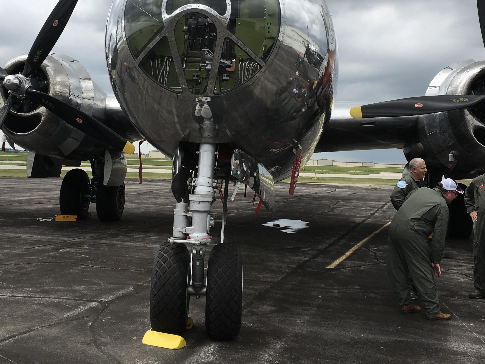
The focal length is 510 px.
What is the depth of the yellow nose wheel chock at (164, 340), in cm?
432.8
